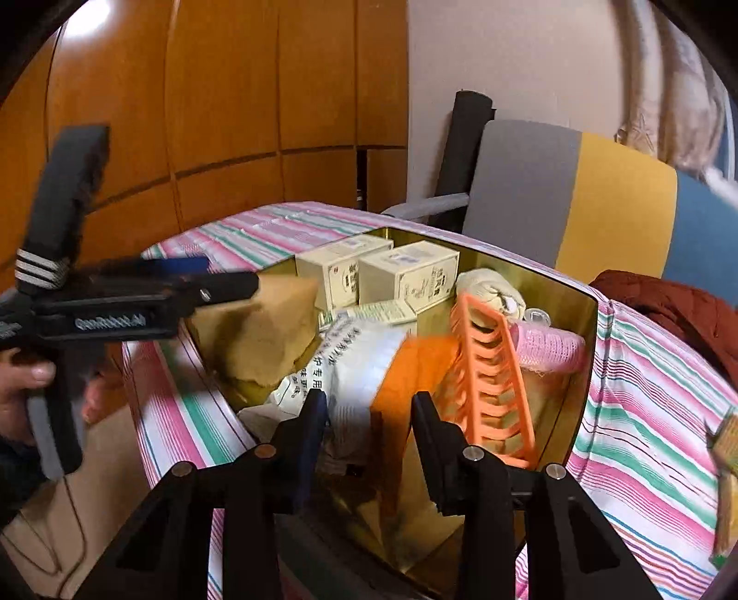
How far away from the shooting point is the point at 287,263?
26.9 centimetres

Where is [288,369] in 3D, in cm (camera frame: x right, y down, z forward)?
(-5.9, 3.5, 20.6)

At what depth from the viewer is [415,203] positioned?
770mm

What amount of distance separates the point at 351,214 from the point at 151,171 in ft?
1.97

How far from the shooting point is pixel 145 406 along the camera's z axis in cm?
17.7

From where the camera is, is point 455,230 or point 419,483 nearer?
point 419,483

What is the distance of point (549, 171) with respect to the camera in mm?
693

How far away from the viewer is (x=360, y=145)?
3.495 feet

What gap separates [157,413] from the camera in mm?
172

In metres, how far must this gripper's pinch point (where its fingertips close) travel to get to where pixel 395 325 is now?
0.08

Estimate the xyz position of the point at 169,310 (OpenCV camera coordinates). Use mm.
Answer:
(-77, -5, 91)

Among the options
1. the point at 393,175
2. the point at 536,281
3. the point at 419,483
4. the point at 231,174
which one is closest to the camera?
the point at 419,483

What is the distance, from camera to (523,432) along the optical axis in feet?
0.42

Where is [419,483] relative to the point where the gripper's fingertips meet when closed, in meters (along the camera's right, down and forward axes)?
(0.029, 0.055, 0.013)

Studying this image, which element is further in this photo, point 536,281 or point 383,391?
point 536,281

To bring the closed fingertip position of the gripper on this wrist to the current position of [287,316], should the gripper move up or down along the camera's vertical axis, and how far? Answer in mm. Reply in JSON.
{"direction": "up", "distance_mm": 41}

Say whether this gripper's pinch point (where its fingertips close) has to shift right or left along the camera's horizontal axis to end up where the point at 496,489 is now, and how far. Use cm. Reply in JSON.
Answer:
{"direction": "right", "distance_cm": 3.2}

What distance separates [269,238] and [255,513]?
1.690 feet

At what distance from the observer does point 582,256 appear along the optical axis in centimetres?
69.1

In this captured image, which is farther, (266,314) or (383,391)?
(266,314)

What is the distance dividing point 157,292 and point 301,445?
81 mm

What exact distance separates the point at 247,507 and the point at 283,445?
1.14 inches

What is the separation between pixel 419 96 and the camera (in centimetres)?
108.2

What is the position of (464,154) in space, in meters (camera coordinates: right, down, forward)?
(0.388, -0.682, 0.952)

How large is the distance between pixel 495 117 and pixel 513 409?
4.202 ft

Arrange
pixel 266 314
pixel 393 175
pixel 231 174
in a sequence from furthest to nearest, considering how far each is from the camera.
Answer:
pixel 393 175 > pixel 231 174 > pixel 266 314

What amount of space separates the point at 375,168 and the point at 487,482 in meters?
1.36
